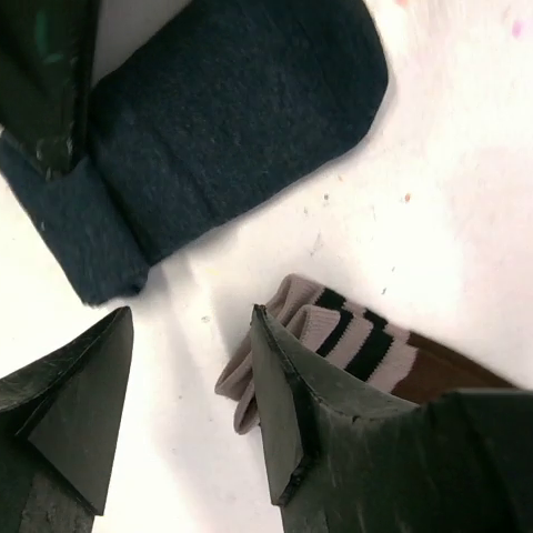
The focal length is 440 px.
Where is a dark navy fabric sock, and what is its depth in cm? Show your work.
Position in the image: (249, 93)
Endpoints: (149, 41), (257, 204)
Apparent size = sqrt((257 - 149)**2 + (204 - 41)**2) = 196 px
Real size ~ 8.2 cm
Distance from the camera = focal length * real size / apparent size = 440 * 8.2 / 196 = 18.4 cm
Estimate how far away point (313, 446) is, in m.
0.064
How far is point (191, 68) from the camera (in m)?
0.176
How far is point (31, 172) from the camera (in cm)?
18.4
